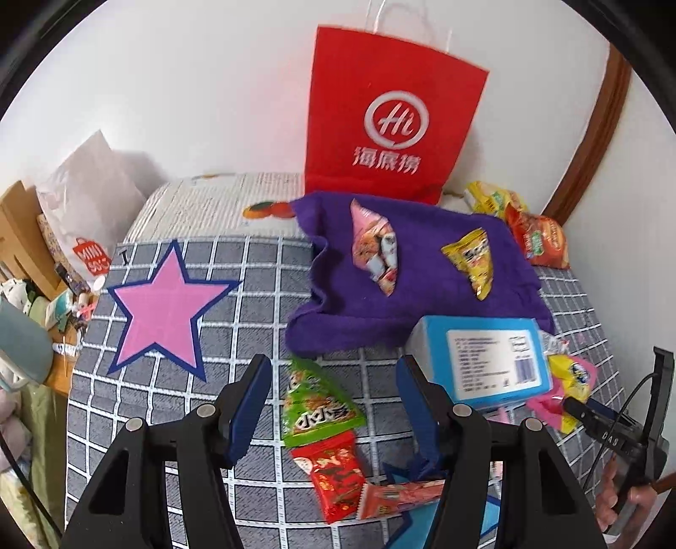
How far is the green triangular packet seen at (315, 406) from me, looking through this camera? Reply in plain English.
The estimated depth of the green triangular packet seen at (315, 406) from the camera is 19.3 cm.
Tell me the distance from the camera to the surface at (276, 321). Reply in plain English.
The distance from the camera to the surface at (276, 321) is 26.3 cm.
The surface at (350, 239) is how far from the camera? Reply in plain English.
The camera sees the surface at (350, 239) at a depth of 34.2 cm.
Need depth of the surface at (445, 157) from the camera. Reply in plain English.
The estimated depth of the surface at (445, 157) from the camera is 32.0 cm.
